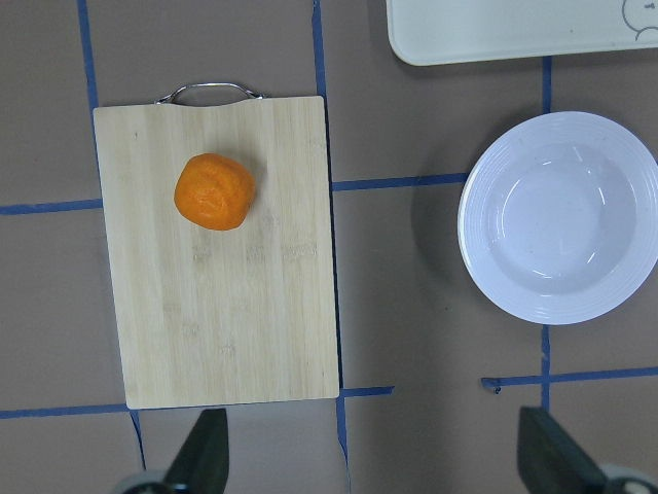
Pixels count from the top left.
**Question:** Could you figure out which of the orange at (216, 187) and the plate at (558, 215) is farther away?
**Answer:** My answer is the plate.

**Question:** open gripper how much for the orange at (216, 187)?
**Answer:** I'd put it at 6.9cm.

